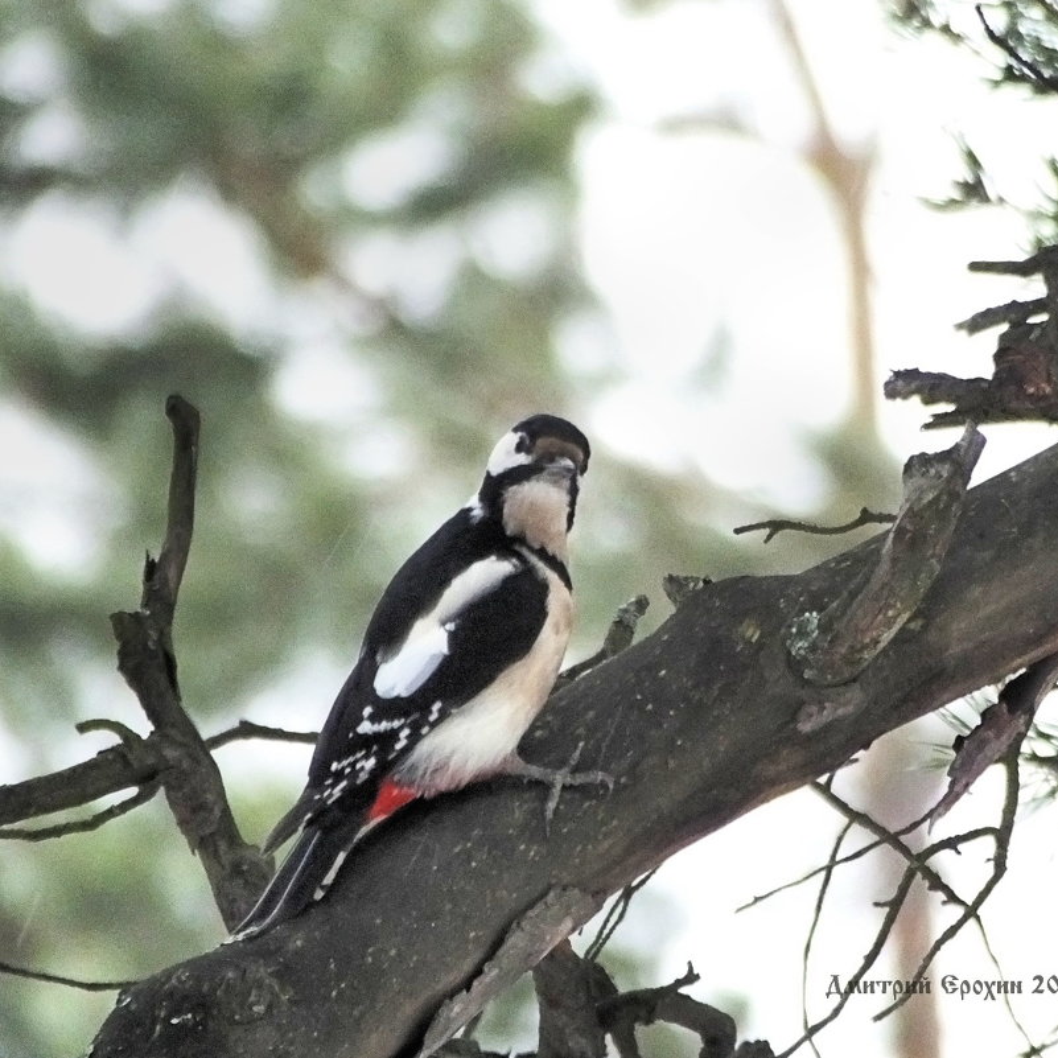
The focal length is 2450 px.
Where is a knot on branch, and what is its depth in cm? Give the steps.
Position in the image: (893, 572)
Endpoints: (814, 683), (980, 436)
Size in the image = √((980 − 814)² + (683 − 436)²) = 298 px
True size ≈ 9.1 cm
Distance = focal length × true size / size in the image = 2450 × 9.1 / 298 = 74.8 cm
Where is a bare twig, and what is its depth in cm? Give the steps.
Position in the image: (167, 704)
Endpoints: (167, 399), (226, 923)
Size in the image = √((226 − 167)² + (923 − 399)²) = 527 px
True size ≈ 19.9 cm
Distance = focal length × true size / size in the image = 2450 × 19.9 / 527 = 92.5 cm
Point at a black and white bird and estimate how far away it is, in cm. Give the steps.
Position in the image: (445, 666)
Endpoints: (246, 937), (585, 436)
Size in the image = √((585 − 246)² + (937 − 436)²) = 605 px
True size ≈ 21.7 cm
Distance = focal length × true size / size in the image = 2450 × 21.7 / 605 = 87.9 cm
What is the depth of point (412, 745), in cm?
84.1
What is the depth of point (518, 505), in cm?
94.7
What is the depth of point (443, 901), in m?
0.780
